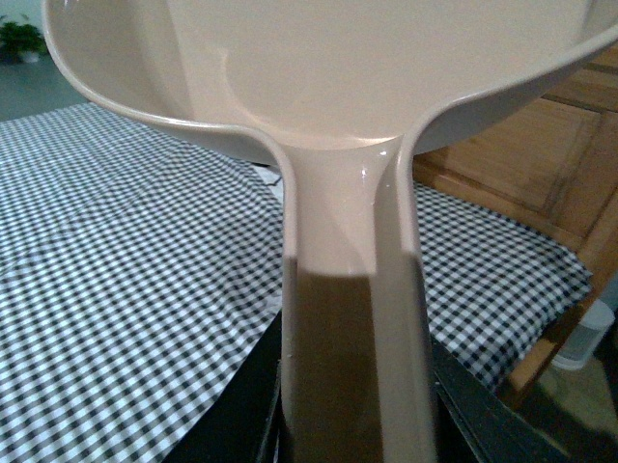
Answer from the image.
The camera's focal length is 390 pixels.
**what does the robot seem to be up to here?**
it seems to be working around a bed, maybe to tidy or straighten the covers, though the exact task isn't clear.

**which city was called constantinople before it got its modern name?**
that was istanbul, in turkey.

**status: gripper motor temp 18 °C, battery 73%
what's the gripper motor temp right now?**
the gripper motor is at 18 °C.

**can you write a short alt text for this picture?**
a glossy beige gripper part hangs in front of a bed with a black and white checkered cover.

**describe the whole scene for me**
a shiny beige piece, probably part of the gripper, fills the middle and top of the view. behind it is a bed with small black and white checks and a wooden panel on the right. there's a green plant in the top left corner and a whitish container on the floor at the right.

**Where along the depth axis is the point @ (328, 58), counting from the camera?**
18 centimetres

